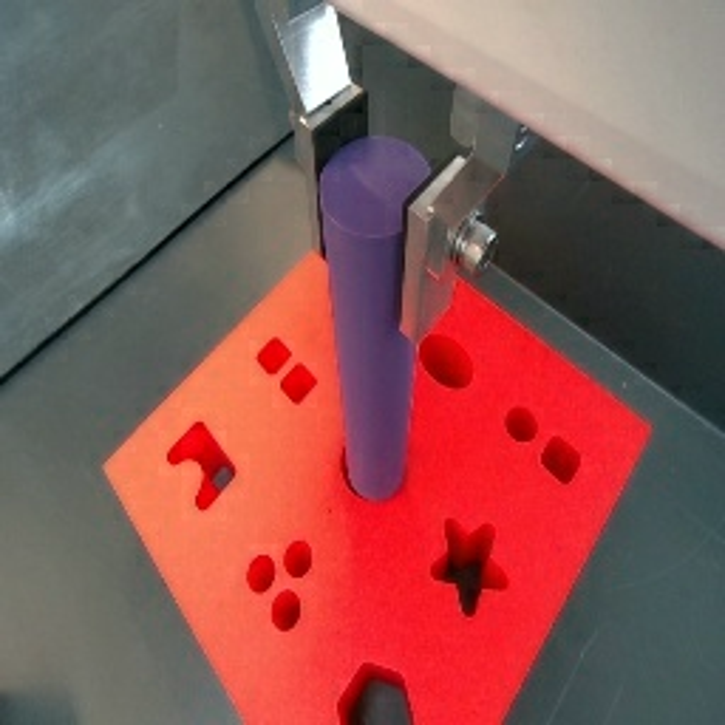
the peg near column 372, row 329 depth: 13.8 cm
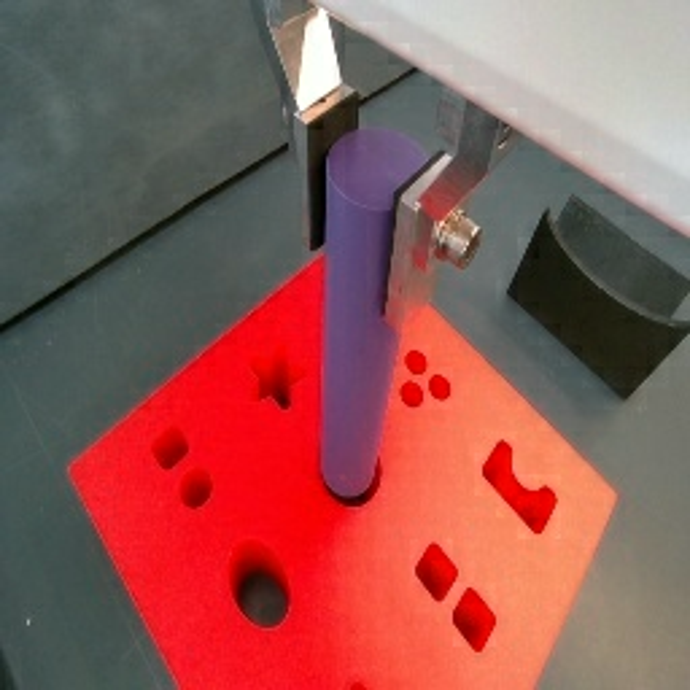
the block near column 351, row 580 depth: 21.7 cm
